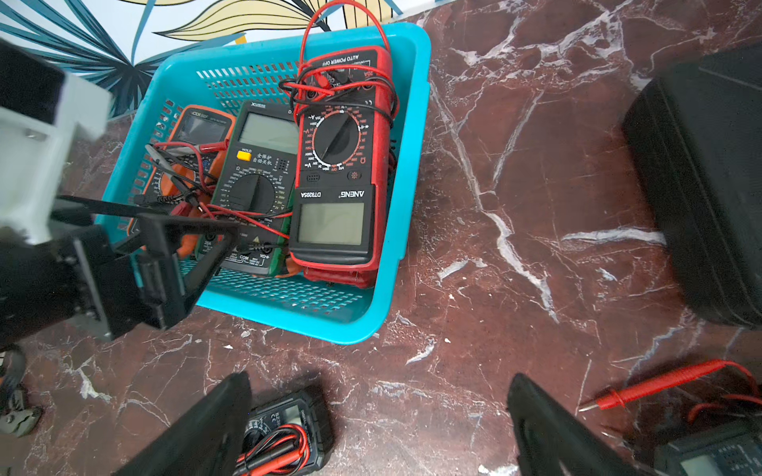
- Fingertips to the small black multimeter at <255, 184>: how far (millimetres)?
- 230 millimeters
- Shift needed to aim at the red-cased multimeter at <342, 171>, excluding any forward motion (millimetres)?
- left by 30 millimeters and up by 30 millimeters
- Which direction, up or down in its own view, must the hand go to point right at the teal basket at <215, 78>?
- up
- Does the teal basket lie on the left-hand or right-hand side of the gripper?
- left
